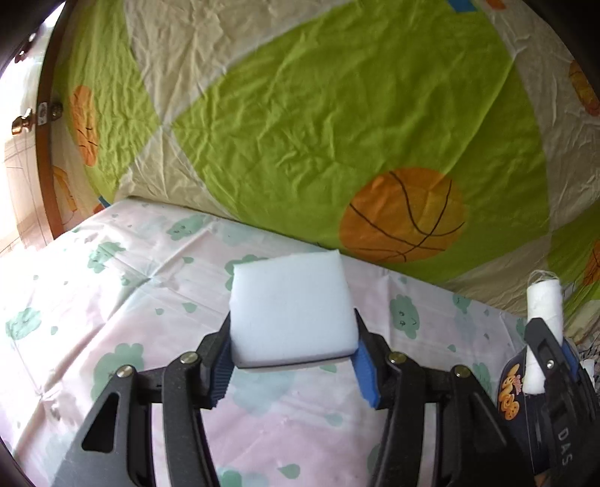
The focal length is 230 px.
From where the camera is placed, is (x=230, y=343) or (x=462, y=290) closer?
(x=230, y=343)

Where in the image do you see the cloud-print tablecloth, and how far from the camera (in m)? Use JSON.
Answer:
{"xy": [113, 300], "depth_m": 0.168}

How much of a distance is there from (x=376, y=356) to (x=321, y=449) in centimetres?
9.7

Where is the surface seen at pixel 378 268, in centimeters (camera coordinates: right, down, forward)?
(11.5, 1.6, 29.4)

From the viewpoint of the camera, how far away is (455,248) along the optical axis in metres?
0.243

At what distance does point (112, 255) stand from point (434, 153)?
1.228 ft

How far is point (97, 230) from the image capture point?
24.3cm

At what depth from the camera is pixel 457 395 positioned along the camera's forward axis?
51 millimetres

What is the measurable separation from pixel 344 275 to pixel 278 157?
0.545 ft

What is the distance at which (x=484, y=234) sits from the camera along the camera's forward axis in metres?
0.216

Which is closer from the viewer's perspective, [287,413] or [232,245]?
[287,413]

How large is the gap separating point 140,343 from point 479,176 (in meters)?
0.361

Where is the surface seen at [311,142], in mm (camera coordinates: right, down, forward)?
(18, -113, 209)

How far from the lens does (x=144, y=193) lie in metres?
0.308

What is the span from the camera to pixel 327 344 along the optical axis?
3.53 inches

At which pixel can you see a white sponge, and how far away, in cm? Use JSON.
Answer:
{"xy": [291, 307], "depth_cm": 10.1}

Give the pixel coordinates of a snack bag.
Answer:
[512,390]

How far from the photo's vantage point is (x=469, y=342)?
0.212m

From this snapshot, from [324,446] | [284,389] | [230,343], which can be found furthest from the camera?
[284,389]

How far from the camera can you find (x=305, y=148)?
0.702ft
